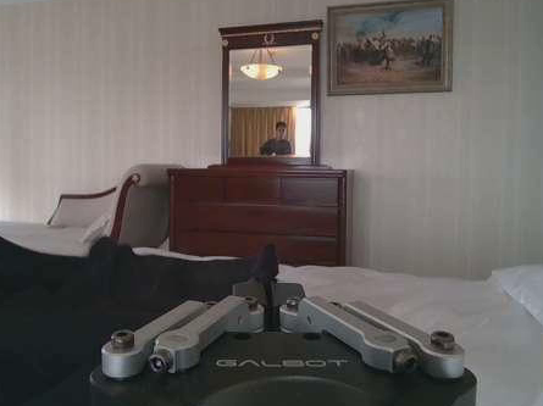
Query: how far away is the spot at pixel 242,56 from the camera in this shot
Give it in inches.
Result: I'd say 133.4 in.
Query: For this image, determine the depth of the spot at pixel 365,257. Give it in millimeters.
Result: The camera is 3346 mm from the spot at pixel 365,257.
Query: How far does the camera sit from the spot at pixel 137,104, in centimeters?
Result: About 365.6 cm.
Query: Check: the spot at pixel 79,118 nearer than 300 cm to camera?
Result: No.
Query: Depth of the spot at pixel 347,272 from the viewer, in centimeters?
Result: The spot at pixel 347,272 sits about 135.1 cm away.
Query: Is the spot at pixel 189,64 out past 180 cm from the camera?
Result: Yes.
